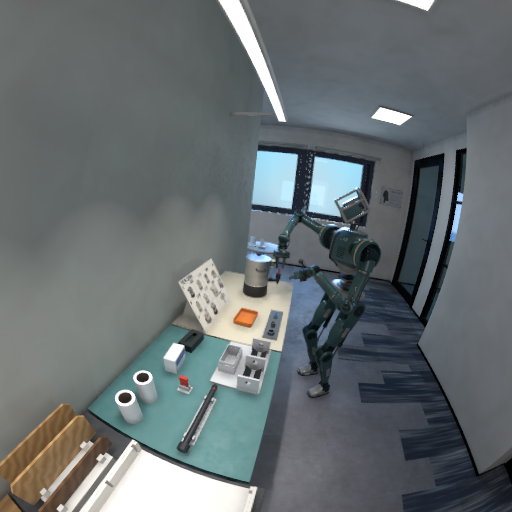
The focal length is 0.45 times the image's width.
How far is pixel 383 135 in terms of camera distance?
10.647ft

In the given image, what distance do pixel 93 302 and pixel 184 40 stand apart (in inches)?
46.45

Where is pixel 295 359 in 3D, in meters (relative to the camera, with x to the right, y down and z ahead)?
(0.386, 1.010, 2.050)

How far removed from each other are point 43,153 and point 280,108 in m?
1.267

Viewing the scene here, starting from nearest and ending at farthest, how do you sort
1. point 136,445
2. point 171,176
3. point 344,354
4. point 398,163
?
point 136,445 < point 171,176 < point 344,354 < point 398,163

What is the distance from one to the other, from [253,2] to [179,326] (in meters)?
2.100

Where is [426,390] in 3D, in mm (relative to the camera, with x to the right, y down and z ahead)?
(1667, 1315, 1514)

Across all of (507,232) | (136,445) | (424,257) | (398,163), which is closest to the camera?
(136,445)

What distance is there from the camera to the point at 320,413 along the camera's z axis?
1424mm

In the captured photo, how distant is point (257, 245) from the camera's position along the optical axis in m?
3.460

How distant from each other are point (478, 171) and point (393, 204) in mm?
2623

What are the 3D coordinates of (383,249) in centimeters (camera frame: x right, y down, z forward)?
(265.2, -13.5, 424.2)

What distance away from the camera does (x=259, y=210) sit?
4.679 m

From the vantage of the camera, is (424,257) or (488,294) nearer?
(488,294)

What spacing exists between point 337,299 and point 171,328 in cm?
93.3

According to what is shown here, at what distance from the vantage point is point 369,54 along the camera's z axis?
1.191m

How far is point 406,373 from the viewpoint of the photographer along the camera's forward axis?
1.788 meters

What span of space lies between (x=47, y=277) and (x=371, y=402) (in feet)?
7.278

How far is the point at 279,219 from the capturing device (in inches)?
179.86

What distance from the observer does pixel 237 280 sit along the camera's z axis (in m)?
1.834

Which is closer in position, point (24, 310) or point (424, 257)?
point (24, 310)

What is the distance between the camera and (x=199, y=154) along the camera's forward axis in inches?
46.06
